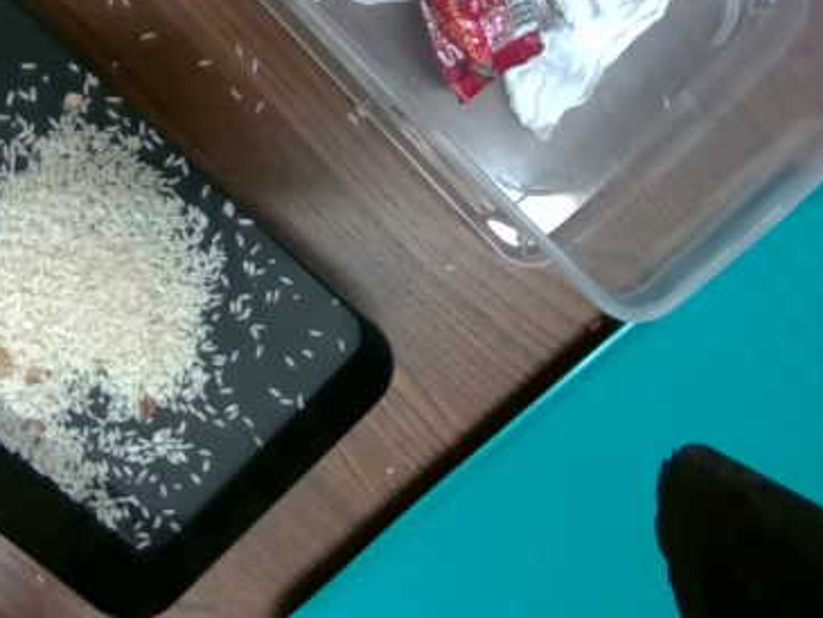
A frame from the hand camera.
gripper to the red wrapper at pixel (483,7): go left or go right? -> Confirmed: right.
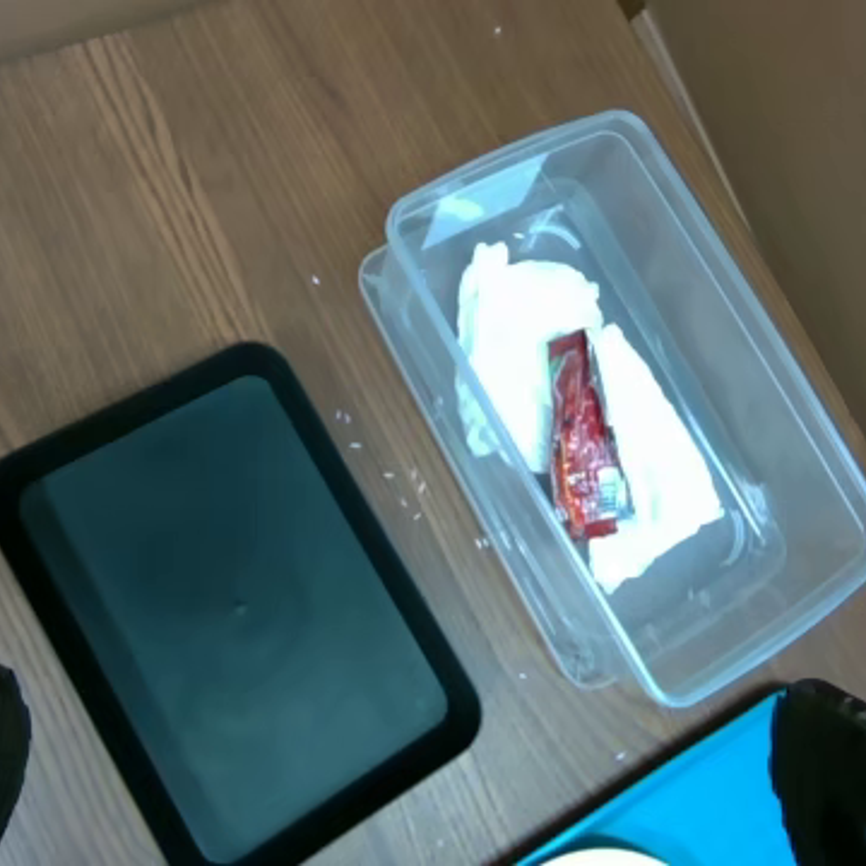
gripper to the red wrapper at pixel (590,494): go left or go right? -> Confirmed: right.
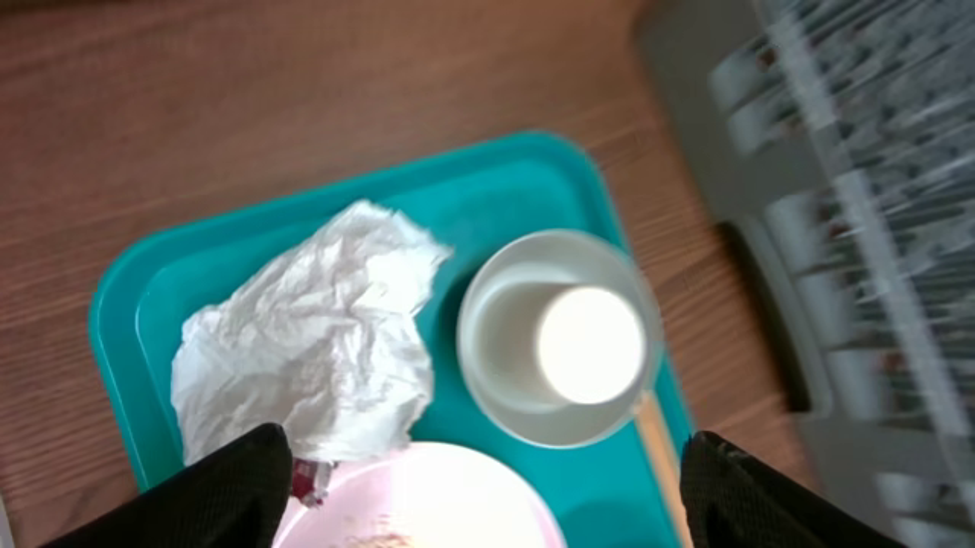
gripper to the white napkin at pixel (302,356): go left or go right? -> Confirmed: left.
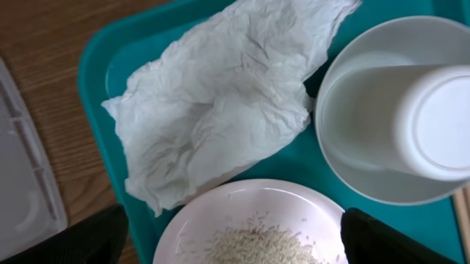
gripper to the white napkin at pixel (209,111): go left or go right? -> Confirmed: left.
